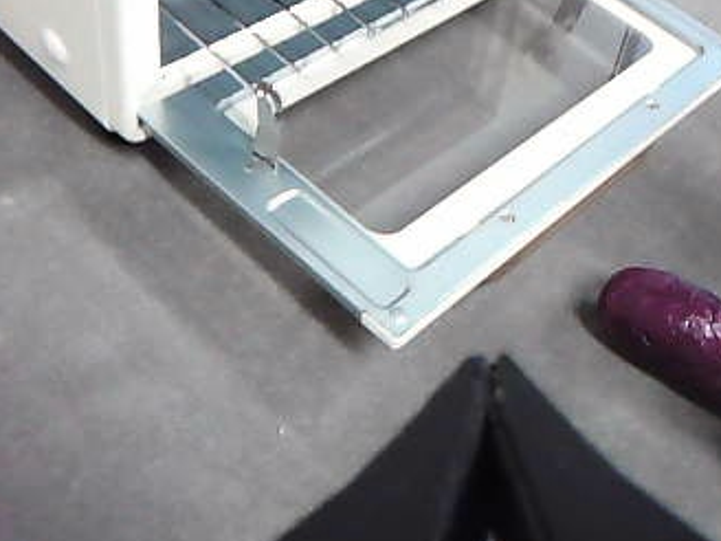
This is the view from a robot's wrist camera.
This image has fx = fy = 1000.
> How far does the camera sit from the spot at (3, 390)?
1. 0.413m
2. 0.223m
1
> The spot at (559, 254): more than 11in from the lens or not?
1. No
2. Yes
2
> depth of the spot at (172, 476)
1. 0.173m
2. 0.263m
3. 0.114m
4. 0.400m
4
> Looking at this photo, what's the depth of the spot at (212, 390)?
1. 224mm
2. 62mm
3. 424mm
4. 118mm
3
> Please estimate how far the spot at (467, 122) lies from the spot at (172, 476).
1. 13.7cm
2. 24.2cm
2
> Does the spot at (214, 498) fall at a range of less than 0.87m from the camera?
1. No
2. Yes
2
